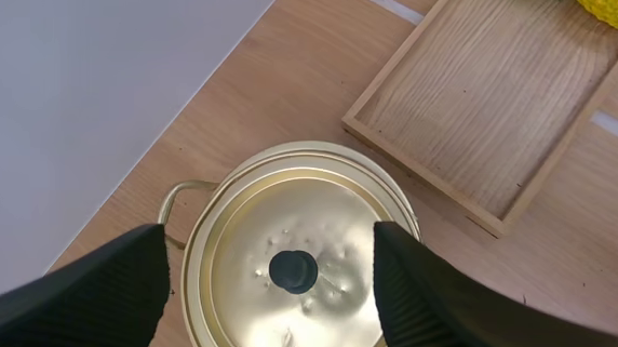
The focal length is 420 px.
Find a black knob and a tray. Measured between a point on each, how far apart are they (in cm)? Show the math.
Black knob: at (293, 270), depth: about 26.4 cm
Tray: at (478, 105), depth: about 36.4 cm
Gap across the image: about 19.1 cm
Depth gap = 36.4 - 26.4 = 10.0 cm
Straight-line distance = sqrt(gap across the image^2 + depth gap^2) = sqrt(19.1^2 + 10.0^2) = 21.6 cm
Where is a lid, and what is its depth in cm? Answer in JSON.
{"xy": [281, 316], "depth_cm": 28.4}
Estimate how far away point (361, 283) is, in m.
0.279
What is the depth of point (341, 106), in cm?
39.7
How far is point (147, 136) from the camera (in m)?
0.413
